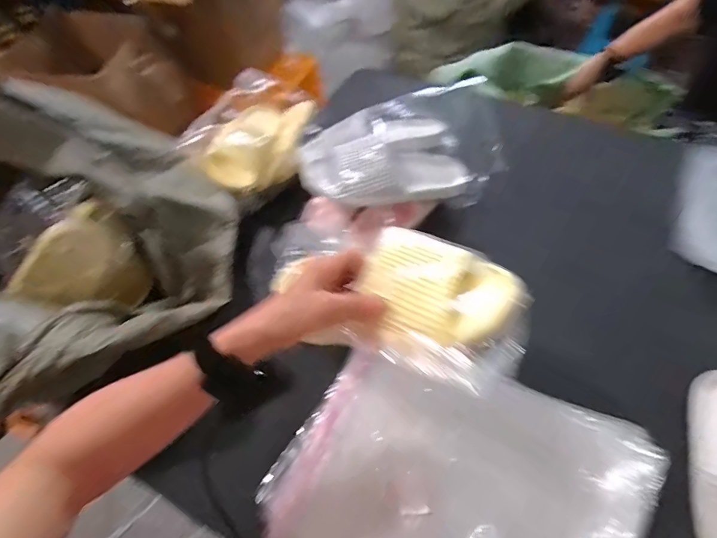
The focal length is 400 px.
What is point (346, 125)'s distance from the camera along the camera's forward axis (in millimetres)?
702

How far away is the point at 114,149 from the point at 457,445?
2.025ft

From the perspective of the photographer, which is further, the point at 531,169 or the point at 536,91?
the point at 536,91

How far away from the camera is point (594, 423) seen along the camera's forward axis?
0.496 m

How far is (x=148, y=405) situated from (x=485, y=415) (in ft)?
1.325

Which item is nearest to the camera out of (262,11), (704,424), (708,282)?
(704,424)

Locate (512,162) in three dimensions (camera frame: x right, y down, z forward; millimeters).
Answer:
(278, -193, 728)

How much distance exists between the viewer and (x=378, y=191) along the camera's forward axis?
648 millimetres

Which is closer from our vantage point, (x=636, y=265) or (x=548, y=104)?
(x=636, y=265)

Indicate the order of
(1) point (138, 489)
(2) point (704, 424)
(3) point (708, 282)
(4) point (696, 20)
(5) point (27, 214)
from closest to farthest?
(5) point (27, 214), (2) point (704, 424), (3) point (708, 282), (4) point (696, 20), (1) point (138, 489)

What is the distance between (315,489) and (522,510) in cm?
25.4

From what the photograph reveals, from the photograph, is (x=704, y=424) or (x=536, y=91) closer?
(x=704, y=424)

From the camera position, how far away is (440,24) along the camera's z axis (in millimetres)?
1997

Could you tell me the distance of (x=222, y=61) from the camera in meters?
1.439

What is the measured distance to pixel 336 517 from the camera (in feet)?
1.614

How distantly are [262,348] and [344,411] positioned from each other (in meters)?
0.249

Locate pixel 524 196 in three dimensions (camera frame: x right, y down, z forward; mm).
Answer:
(298, -130, 722)

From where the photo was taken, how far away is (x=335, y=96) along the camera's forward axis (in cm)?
108.7

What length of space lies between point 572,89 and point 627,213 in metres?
0.727

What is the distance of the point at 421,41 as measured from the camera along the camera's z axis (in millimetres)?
2036

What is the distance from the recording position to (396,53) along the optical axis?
208.3 cm

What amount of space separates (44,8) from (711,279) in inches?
71.34

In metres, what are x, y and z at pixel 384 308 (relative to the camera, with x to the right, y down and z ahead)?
(0.022, 0.034, 0.347)
